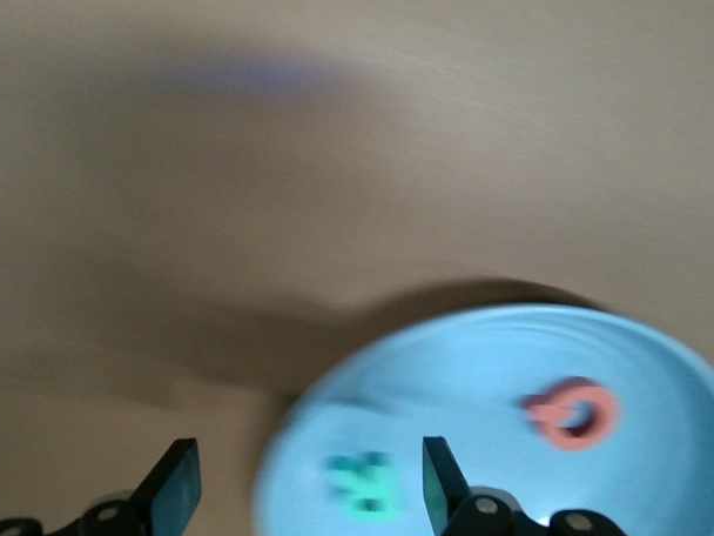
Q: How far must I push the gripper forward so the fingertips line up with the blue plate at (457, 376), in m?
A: Still 0.025 m.
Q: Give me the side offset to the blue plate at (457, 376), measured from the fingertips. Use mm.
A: 59 mm to the right or so.
